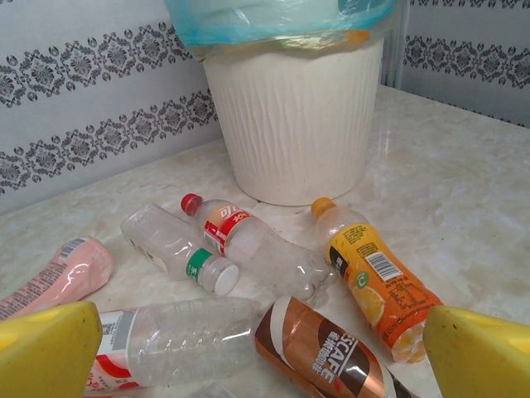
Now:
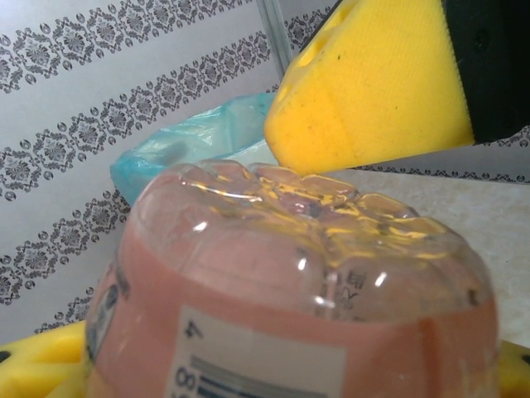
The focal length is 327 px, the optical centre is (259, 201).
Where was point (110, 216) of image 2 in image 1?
[160, 51]
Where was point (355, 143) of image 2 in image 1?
out of view
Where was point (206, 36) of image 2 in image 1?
out of view
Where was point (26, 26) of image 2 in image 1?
out of view
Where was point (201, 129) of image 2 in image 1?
out of view
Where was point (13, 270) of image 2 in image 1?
[58, 65]
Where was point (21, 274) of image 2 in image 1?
[65, 72]
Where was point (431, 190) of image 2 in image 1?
[514, 139]
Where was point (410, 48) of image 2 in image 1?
out of view
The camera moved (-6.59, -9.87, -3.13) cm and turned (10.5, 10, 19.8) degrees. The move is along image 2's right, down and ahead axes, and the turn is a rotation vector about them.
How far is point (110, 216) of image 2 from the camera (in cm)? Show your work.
Same point in image 1: (160, 51)
Lens distortion: small
Without the rotation = (160, 51) rotated by (-10.5, -10, -19.8) degrees = (65, 161)
Disparity in y = 161 - 216 = -55 px
Pixels from centre = 161 - 201 = -40 px
Depth = (focal length * move down - pixels from centre * move ahead) / disparity = (327 * (-9.87) - (-40) * (-3.13)) / (-55) = (-3227.49 - 125.2) / (-55) = -3352.69 / (-55) = 61.0 cm
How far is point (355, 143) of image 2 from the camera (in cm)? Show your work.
Same point in image 1: out of view, so can't triangulate
Depth: about 8.5 cm
